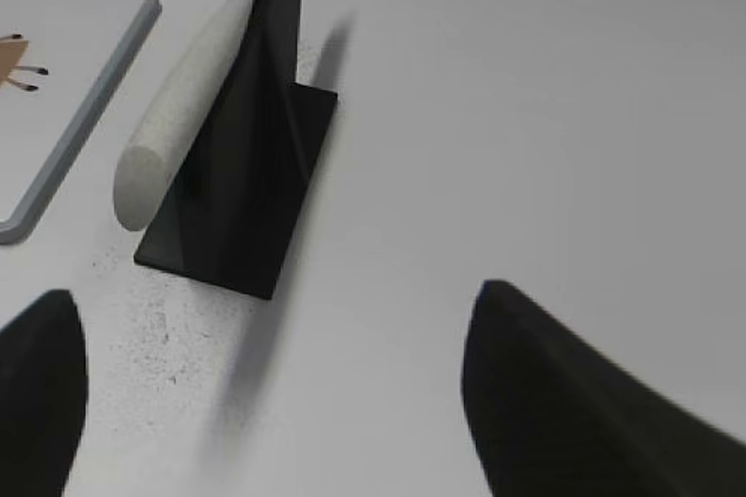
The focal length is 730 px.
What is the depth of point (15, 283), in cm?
38.8
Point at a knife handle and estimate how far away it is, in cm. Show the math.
Pixel: (162, 137)
Edge pixels: (160, 91), (206, 115)
Span in the image = sqrt((206 - 160)**2 + (115 - 91)**2) = 52 px
True span ~ 2.0 cm
Depth = focal length * true span / span in the image = 730 * 2.0 / 52 = 28.1 cm
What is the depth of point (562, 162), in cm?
45.1
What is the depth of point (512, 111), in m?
0.474
